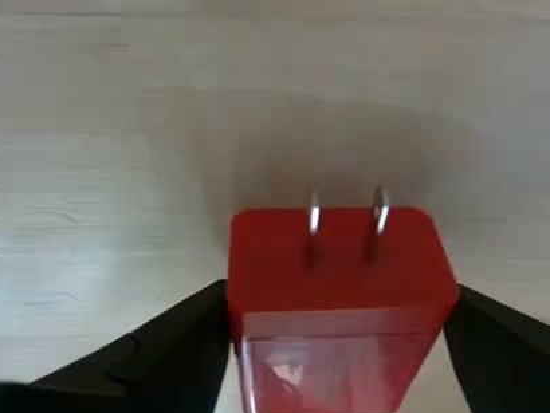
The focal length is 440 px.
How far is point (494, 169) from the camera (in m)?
0.10
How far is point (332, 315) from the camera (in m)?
0.09
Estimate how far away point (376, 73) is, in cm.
8.1
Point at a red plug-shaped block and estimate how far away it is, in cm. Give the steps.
Location: (344, 291)
Opposite edges: (231, 321), (458, 293)
Size in the image = sqrt((458 - 231)^2 + (321 - 293)^2) = 229 px
Physical size: about 4.6 cm
Depth = focal length * physical size / size in the image = 440 * 4.6 / 229 = 8.8 cm
